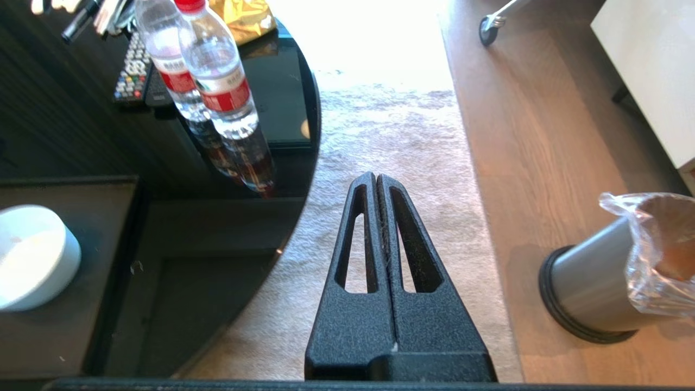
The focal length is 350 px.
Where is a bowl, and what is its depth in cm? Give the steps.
Pixel: (32, 258)
Opposite edges: (40, 206), (40, 305)
Size in the image = 305 - 206 = 99 px
Actual size ≈ 11.8 cm
Depth = focal length * actual size / size in the image = 350 * 11.8 / 99 = 41.7 cm
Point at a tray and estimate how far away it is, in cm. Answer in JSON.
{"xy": [65, 332], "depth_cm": 37.8}
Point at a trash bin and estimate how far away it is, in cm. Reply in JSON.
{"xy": [597, 288], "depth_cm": 72.5}
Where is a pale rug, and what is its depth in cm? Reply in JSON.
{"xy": [391, 141], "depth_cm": 106.4}
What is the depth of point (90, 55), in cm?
62.2
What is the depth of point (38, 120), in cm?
54.7
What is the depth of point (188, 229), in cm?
45.0
